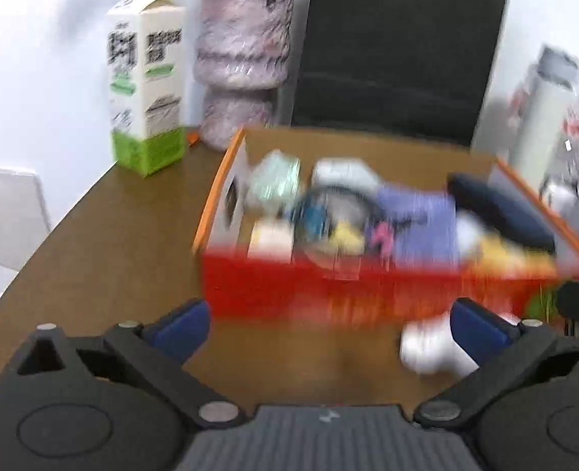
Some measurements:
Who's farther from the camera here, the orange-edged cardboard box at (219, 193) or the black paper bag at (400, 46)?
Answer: the black paper bag
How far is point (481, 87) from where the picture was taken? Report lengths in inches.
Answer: approx. 16.4 inches
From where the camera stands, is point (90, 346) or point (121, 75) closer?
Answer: point (90, 346)
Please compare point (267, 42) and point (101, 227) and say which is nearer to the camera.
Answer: point (101, 227)
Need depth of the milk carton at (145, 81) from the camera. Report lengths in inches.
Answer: approx. 14.7 inches
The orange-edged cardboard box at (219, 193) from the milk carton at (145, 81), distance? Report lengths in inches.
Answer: approx. 7.4 inches
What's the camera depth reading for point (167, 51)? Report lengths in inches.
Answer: approx. 14.9 inches
